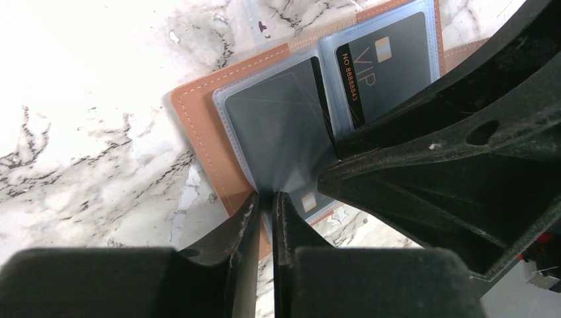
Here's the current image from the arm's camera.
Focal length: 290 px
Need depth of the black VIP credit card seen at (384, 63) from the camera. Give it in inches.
Roughly 6.2 inches from the viewpoint.
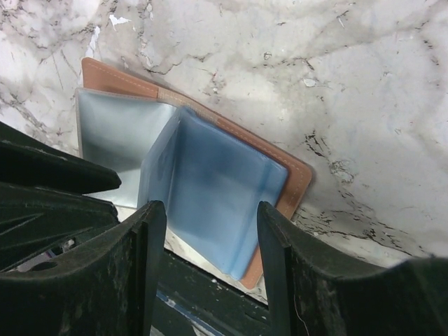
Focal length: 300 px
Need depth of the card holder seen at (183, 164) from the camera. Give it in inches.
Roughly 7.6 inches from the viewpoint.
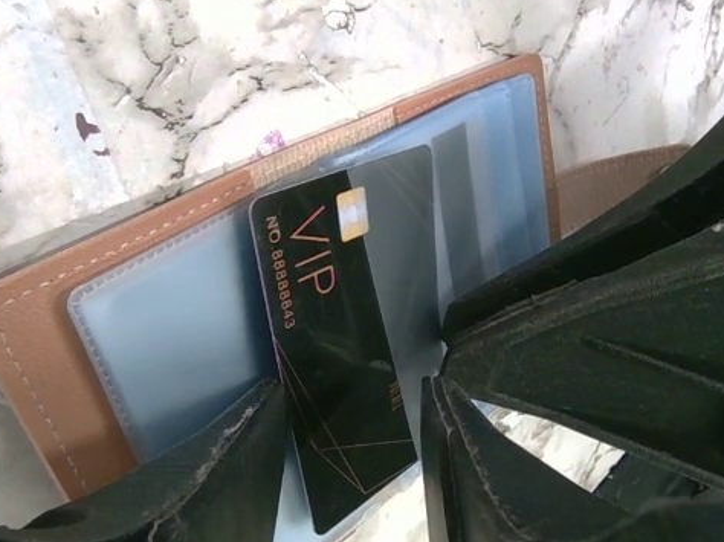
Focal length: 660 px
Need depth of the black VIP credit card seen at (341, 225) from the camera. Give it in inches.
Roughly 5.8 inches from the viewpoint.
